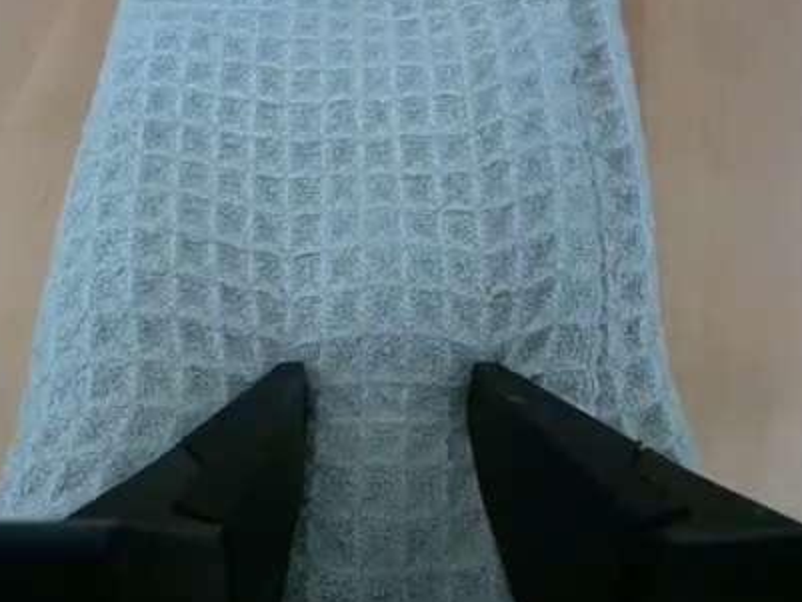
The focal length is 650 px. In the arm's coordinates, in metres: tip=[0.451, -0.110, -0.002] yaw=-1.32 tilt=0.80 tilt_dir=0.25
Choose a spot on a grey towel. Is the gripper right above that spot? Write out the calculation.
Grey towel: pixel (357, 197)
Spot straight below the gripper: (385, 403)
Error right in the picture: about -0.004 m
Error up in the picture: about 0.035 m
Picture right, in the arm's axes = (cos(yaw), sin(yaw)) = (cos(-1.32), sin(-1.32)) = (0.248, -0.969)
Picture up, in the arm's axes = (-sin(yaw), cos(yaw)) = (0.969, 0.248)
Move = error right * picture right + error up * picture up = -0.004 * (0.248, -0.969) + 0.035 * (0.969, 0.248) = (0.033, 0.013) m
Target = tip + move = (0.451, -0.110) + (0.033, 0.013) = (0.484, -0.097) m
Distance to move = sqrt(0.033^2 + 0.013^2) = 0.035 m
Lined up (within 0.02 m)? 0.035 >= 0.02, so no
